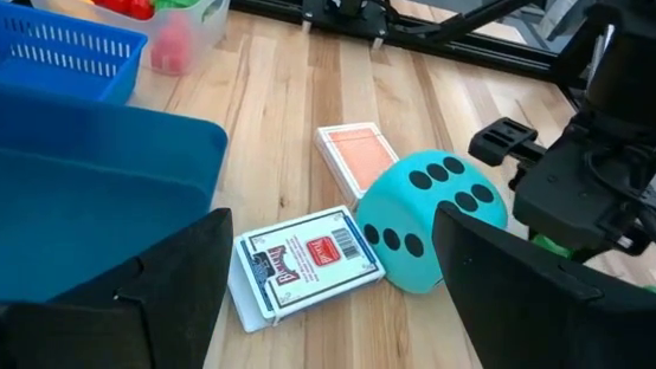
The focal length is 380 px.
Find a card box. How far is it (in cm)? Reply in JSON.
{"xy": [309, 260], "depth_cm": 27.9}
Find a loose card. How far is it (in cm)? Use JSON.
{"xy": [355, 156], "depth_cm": 36.7}
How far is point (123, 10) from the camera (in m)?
0.451
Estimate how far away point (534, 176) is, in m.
0.248
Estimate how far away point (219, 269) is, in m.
0.092
